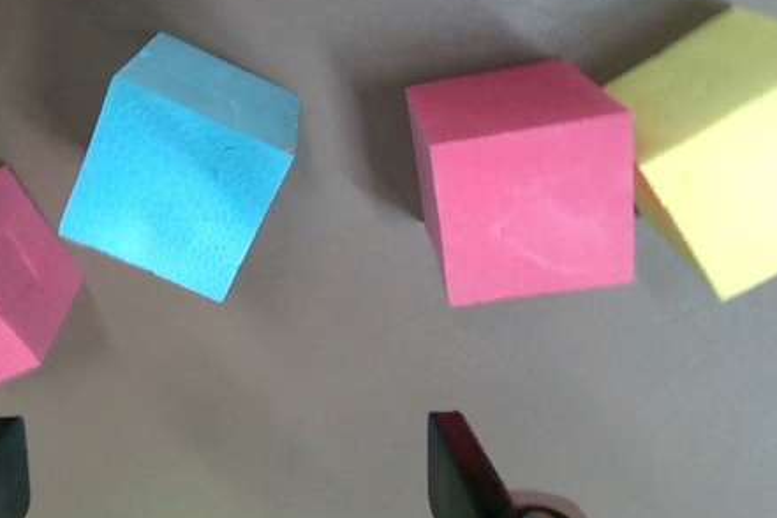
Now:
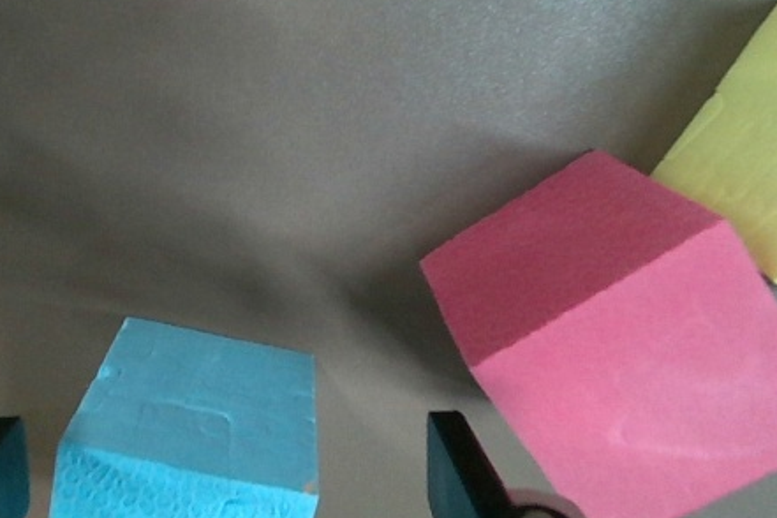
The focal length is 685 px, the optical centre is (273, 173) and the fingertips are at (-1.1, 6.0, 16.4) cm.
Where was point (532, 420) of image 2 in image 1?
[451, 196]
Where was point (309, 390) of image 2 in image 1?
[293, 112]
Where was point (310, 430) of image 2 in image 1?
[293, 131]
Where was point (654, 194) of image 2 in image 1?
[591, 90]
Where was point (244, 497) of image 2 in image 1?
[239, 146]
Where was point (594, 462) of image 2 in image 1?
[475, 241]
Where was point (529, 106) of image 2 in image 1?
[534, 7]
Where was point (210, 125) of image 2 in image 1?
out of view
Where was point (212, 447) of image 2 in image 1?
[222, 113]
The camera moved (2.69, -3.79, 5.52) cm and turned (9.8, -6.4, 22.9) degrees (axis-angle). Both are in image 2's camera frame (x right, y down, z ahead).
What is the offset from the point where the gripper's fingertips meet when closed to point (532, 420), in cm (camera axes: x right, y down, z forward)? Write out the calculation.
Same point in image 1: (451, 196)
Lens distortion: small
Without the rotation = (451, 196) rotated by (-9.8, 6.4, -22.9) degrees = (555, 224)
Disparity in y = 224 - 420 = -196 px
Pixels from centre = 224 - 173 = 51 px
Depth = (focal length * move down - pixels from centre * move ahead) / disparity = (685 * (-3.79) - 51 * 5.52) / (-196) = (-2596.15 - 281.52) / (-196) = -2877.67 / (-196) = 14.7 cm
Right of the camera = (x - centre x) * depth / focal length = (532 - 273) * 14.7 / 685 = 5.6 cm
Down from the camera = (y - centre y) * depth / focal length = (420 - 173) * 14.7 / 685 = 5.3 cm
From the fingertips = (right, down, depth) - fingertips = (5.6, 5.3, 14.7) - (-1.1, 6.0, 16.4) = (6.7, -0.7, -1.7) cm
Between the fingers? no
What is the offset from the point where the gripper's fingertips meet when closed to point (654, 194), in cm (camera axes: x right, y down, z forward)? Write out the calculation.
Same point in image 1: (591, 90)
Lens distortion: small
Without the rotation = (591, 90) rotated by (-9.8, 6.4, -22.9) degrees = (642, 67)
Disparity in y = 67 - 194 = -127 px
Pixels from centre = 67 - 173 = -106 px
Depth = (focal length * move down - pixels from centre * move ahead) / disparity = (685 * (-3.79) - (-106) * 5.52) / (-127) = (-2596.15 - (-585.12)) / (-127) = -2011.03 / (-127) = 15.8 cm
Right of the camera = (x - centre x) * depth / focal length = (654 - 273) * 15.8 / 685 = 8.8 cm
Down from the camera = (y - centre y) * depth / focal length = (194 - 173) * 15.8 / 685 = 0.5 cm
From the fingertips = (right, down, depth) - fingertips = (8.8, 0.5, 15.8) - (-1.1, 6.0, 16.4) = (9.9, -5.5, -0.6) cm
Between the fingers? no
